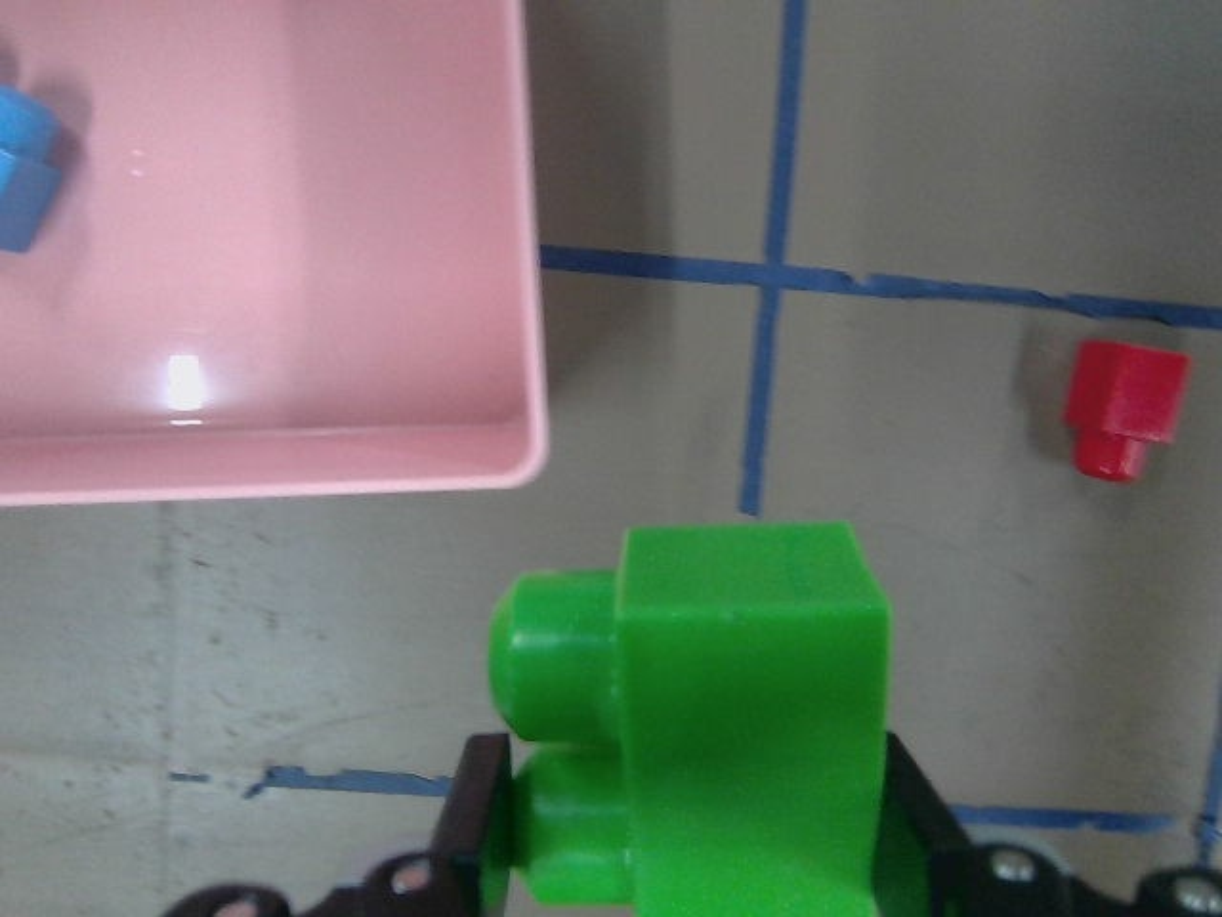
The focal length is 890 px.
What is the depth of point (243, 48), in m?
0.357
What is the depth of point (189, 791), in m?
0.400
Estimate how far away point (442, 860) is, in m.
0.113
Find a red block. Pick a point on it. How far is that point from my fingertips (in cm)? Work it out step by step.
Where the fingertips would meet: at (680, 778), depth ≈ 16.0 cm
Red block: at (1127, 390), depth ≈ 36.6 cm
Forward = object depth − fingertip depth = 36.6 − 16.0 = 20.6 cm
Right of the fingertips ≈ 20.0 cm
Down from the fingertips ≈ -8.6 cm
Total distance = √(forward² + right² + down²) = √(20.6² + 20.0² + (-8.6)²) = 30.0 cm
